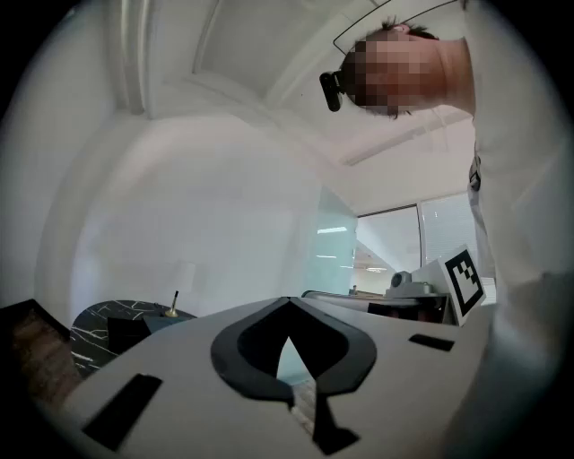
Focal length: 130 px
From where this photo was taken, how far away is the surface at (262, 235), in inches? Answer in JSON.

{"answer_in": 44.3}

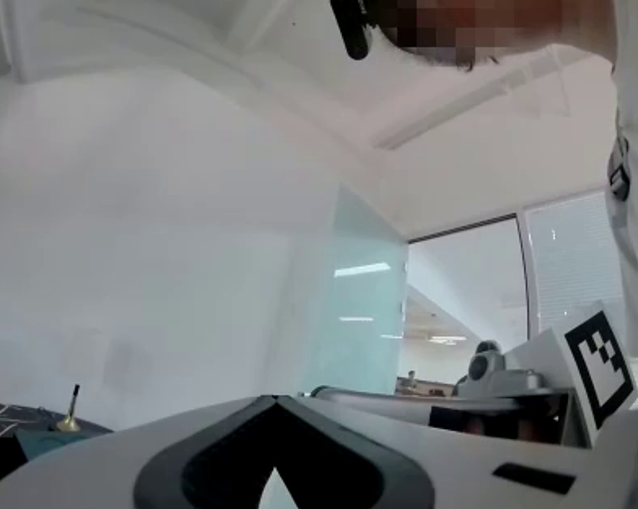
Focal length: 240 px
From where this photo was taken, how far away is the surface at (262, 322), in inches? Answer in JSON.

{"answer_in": 43.8}

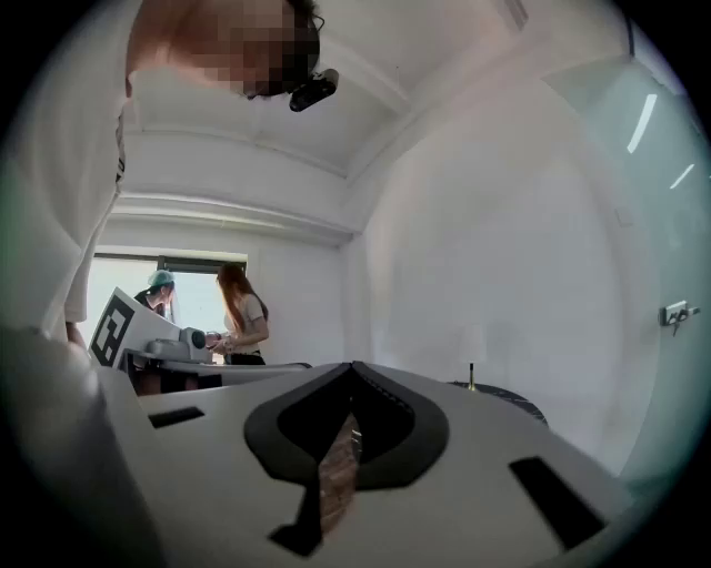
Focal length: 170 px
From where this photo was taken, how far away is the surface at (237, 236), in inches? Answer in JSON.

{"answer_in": 52.2}

